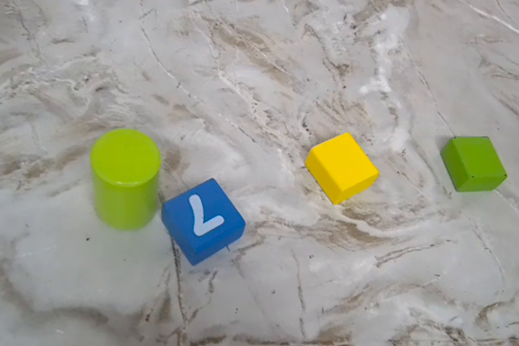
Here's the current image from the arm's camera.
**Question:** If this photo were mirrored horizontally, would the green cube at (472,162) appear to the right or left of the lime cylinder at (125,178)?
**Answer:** Left.

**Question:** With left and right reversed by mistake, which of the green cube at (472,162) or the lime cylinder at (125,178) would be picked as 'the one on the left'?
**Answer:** The green cube.

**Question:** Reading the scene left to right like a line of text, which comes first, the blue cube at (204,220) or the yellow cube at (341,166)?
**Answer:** The blue cube.

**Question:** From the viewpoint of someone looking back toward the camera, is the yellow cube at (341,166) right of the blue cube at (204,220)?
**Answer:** No.

